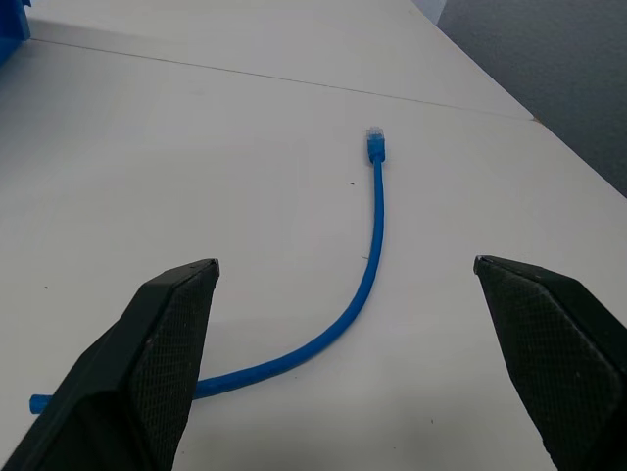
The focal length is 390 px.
The range from the camera to the spot at (x=248, y=408) is 12 centimeters.
Depth-wise, of the spot at (x=562, y=342) and the spot at (x=349, y=385), the nearer is the spot at (x=562, y=342).
The estimated depth of the spot at (x=142, y=314) from the camera is 7 centimeters.
Measured from the camera, the closer of the spot at (x=282, y=355) and the spot at (x=543, y=269) is the spot at (x=543, y=269).
The spot at (x=172, y=391) appears at a camera distance of 7 centimeters.
